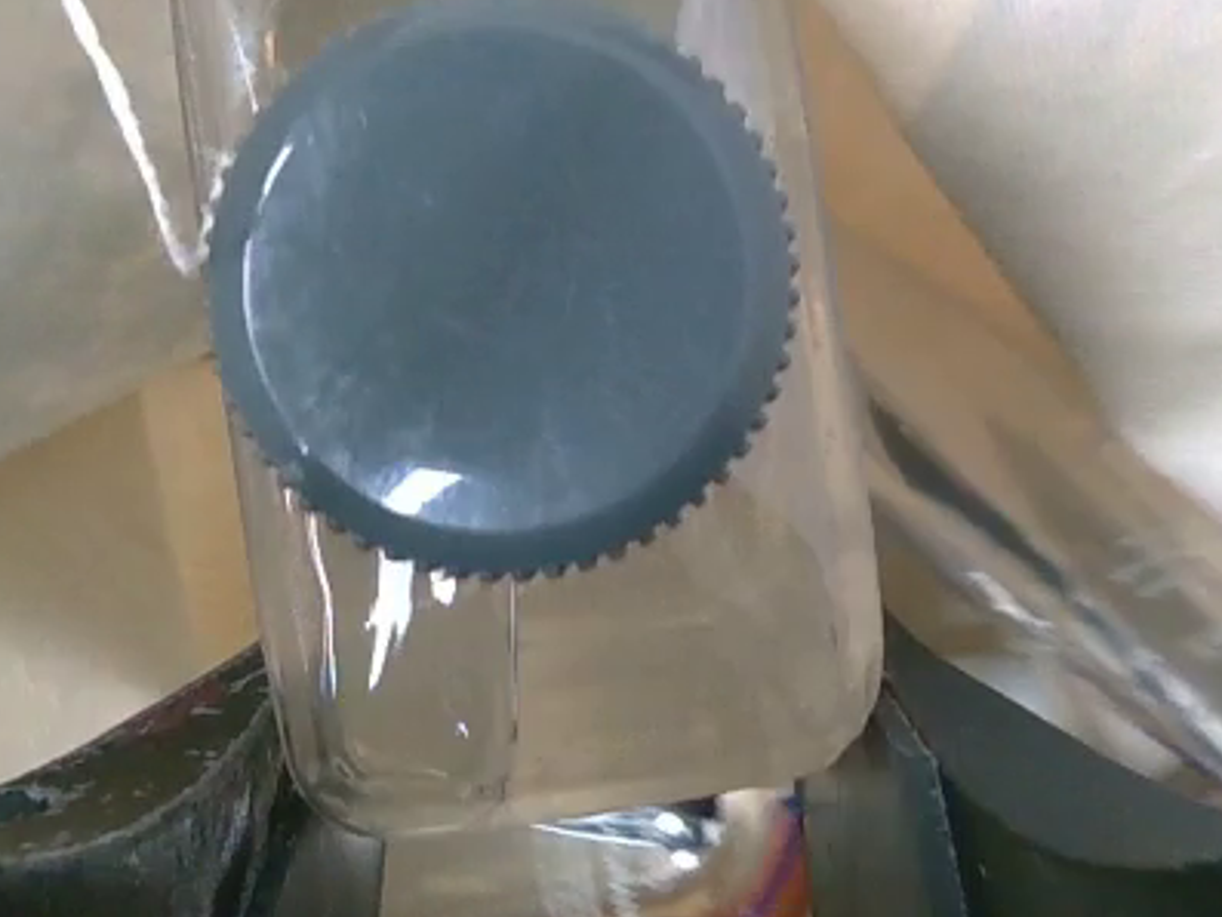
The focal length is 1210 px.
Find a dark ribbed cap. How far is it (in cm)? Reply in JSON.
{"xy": [503, 290], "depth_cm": 6.8}
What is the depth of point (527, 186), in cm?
6.8
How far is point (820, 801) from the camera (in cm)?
11.8
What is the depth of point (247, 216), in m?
0.067
